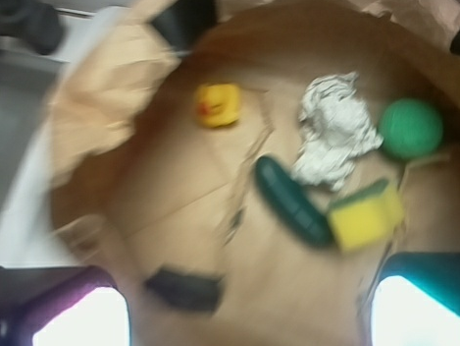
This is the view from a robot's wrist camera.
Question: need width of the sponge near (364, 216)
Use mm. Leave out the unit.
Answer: 30

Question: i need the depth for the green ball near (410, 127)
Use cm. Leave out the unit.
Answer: 20.0

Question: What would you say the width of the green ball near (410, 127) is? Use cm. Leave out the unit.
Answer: 3.9

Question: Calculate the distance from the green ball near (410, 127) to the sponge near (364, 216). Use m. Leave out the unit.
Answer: 0.067

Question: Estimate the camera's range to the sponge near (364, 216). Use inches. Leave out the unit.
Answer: 7.1

